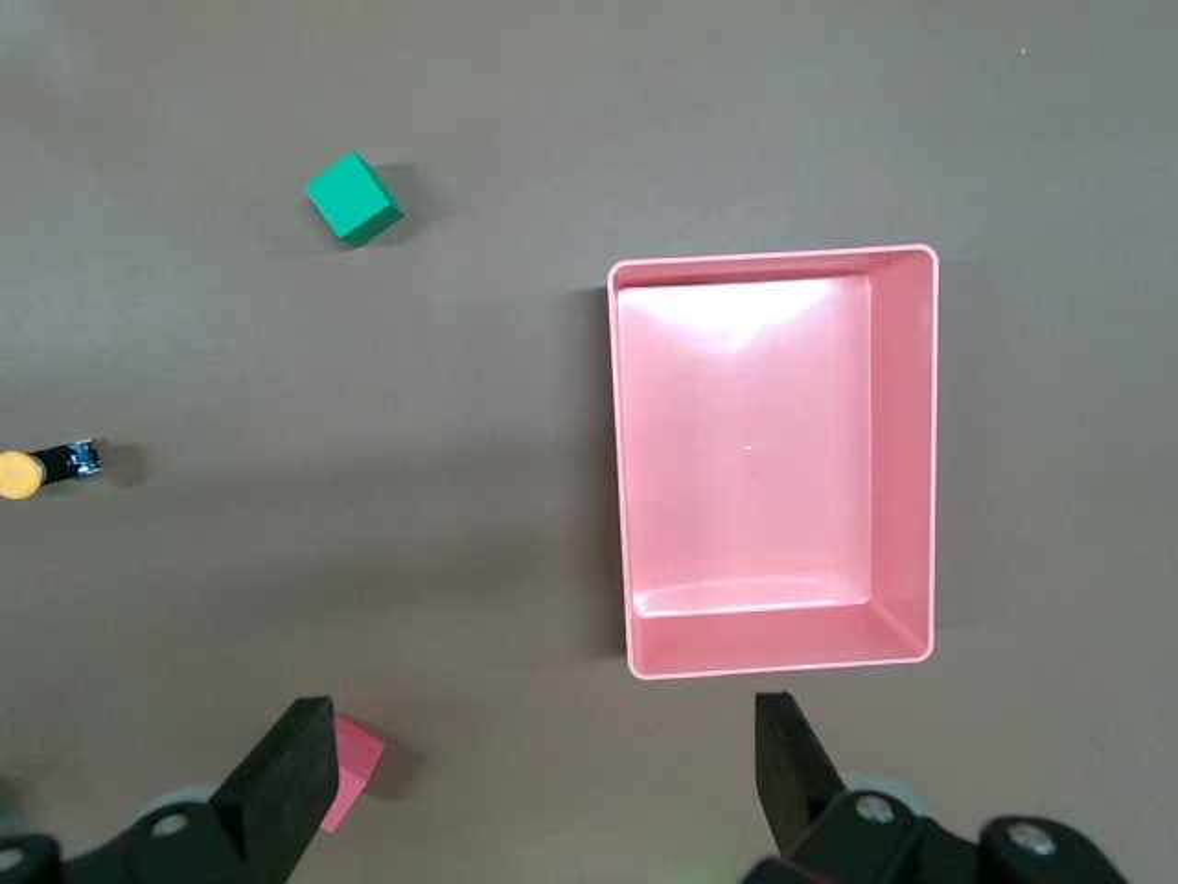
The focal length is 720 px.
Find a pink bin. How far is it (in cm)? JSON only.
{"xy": [775, 376], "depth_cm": 61.9}
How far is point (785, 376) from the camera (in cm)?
61.9
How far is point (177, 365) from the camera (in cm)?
61.4
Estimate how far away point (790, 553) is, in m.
0.646
